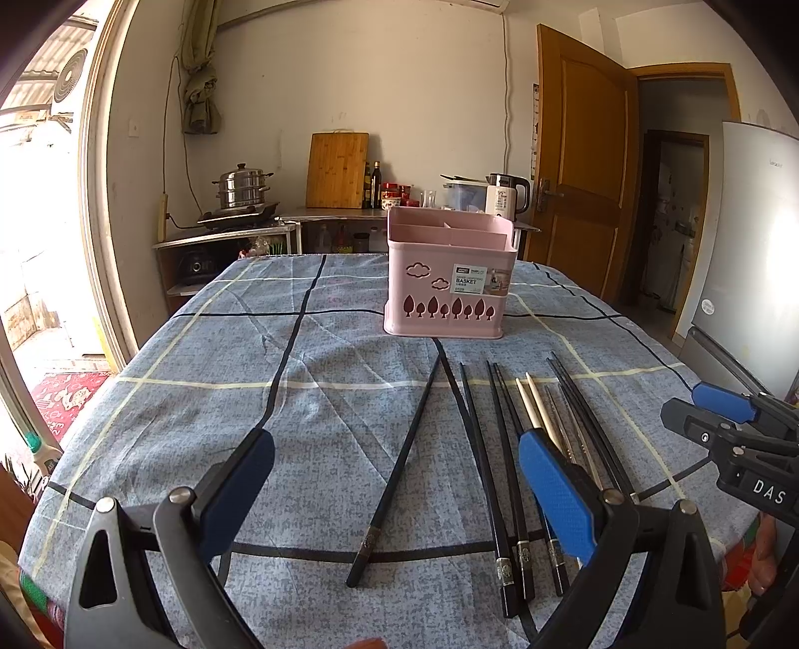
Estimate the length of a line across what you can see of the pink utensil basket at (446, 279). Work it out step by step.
Real size ≈ 13.7 cm
Opposite edges: (388, 271), (511, 275)
Size in the image = sqrt((511 - 388)^2 + (275 - 271)^2) = 123 px
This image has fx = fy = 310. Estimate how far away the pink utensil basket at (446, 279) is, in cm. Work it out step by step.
Depth = focal length * real size / size in the image = 310 * 13.7 / 123 = 34.5 cm
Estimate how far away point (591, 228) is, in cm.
139.4
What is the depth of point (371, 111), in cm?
131.3
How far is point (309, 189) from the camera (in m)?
1.445
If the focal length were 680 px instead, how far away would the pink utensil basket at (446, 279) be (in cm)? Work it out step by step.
Depth = focal length * real size / size in the image = 680 * 13.7 / 123 = 75.7 cm
